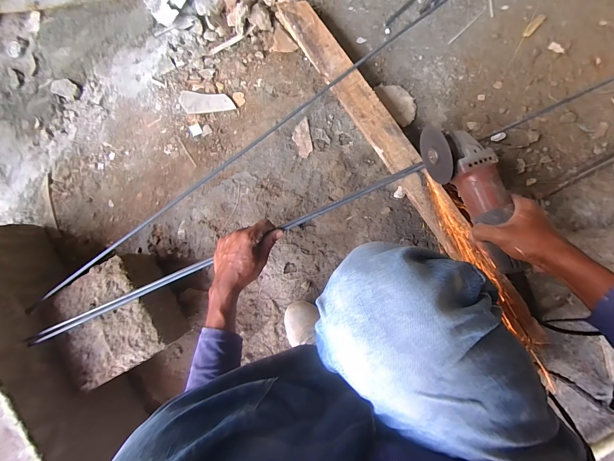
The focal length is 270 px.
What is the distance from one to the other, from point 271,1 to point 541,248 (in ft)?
2.326

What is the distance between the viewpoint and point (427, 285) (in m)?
0.184

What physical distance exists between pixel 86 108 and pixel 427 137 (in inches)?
29.27

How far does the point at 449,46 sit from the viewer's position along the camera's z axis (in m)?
0.605

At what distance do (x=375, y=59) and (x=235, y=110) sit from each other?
33.4 centimetres

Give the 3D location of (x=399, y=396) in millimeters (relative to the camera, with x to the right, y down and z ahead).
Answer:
(60, 108, 178)

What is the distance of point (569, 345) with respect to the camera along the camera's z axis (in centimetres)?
52.0

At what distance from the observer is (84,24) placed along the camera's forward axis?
0.621 meters

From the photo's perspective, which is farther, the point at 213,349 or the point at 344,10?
the point at 344,10

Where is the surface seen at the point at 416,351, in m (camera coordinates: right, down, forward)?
(0.068, 0.075, 0.170)

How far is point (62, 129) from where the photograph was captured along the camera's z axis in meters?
0.641

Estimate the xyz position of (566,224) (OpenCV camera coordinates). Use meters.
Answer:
(0.519, -0.011, 0.551)

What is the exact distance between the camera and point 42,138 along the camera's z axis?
0.654 metres

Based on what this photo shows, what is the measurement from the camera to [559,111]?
0.587 metres

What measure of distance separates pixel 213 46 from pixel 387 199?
519 millimetres

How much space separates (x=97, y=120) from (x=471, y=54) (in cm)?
85.2

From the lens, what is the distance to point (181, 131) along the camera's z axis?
627 millimetres

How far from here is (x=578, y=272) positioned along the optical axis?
347 millimetres

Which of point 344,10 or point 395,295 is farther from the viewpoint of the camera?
point 344,10

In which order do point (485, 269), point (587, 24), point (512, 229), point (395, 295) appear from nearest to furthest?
point (395, 295)
point (512, 229)
point (485, 269)
point (587, 24)

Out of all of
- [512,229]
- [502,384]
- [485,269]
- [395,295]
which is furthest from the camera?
[485,269]

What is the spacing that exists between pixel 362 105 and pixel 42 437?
83.5 cm

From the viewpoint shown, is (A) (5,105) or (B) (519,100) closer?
(B) (519,100)
